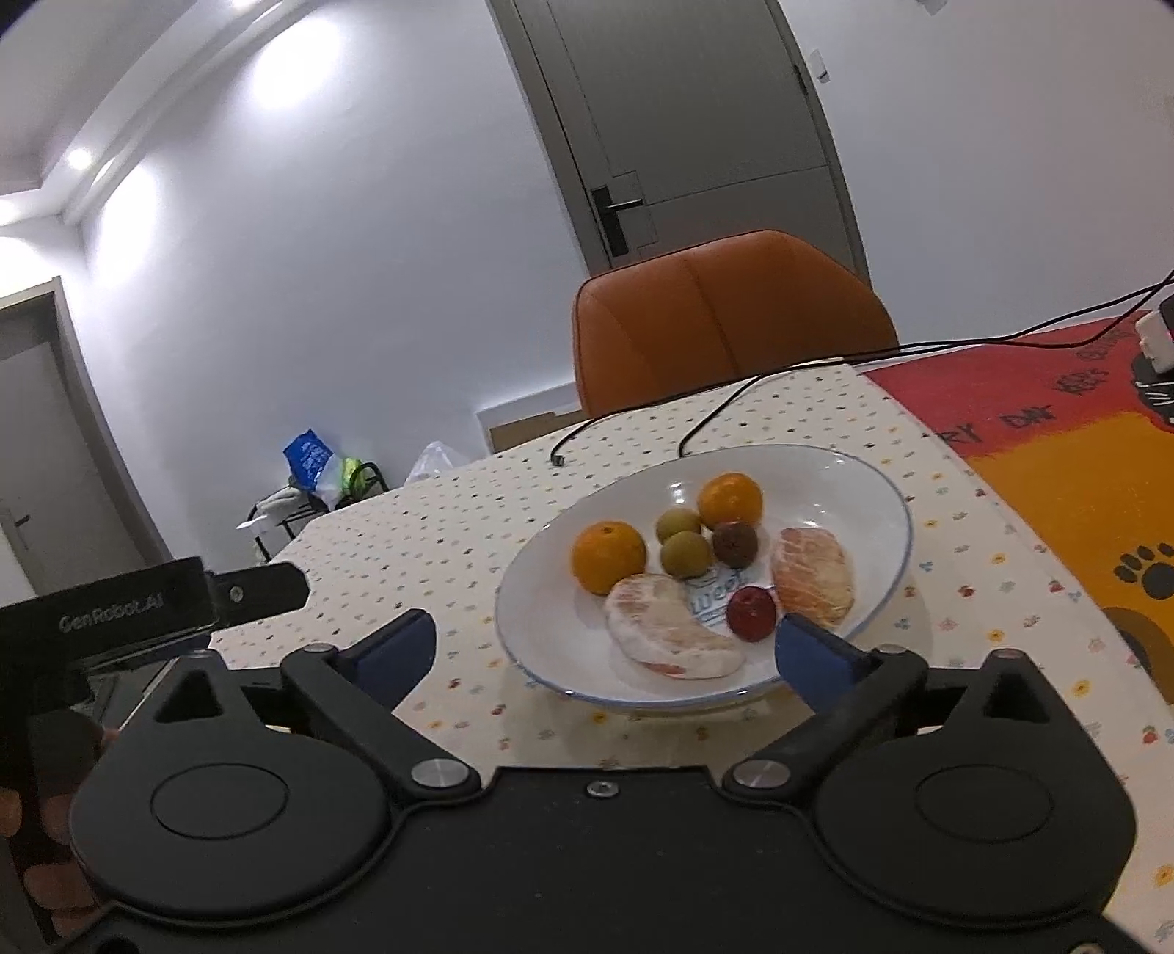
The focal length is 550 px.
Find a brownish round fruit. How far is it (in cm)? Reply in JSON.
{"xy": [735, 541], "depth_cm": 27.4}
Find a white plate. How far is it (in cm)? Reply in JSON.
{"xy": [552, 627], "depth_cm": 26.7}
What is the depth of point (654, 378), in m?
0.680
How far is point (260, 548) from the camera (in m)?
1.926
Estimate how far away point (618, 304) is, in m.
0.685
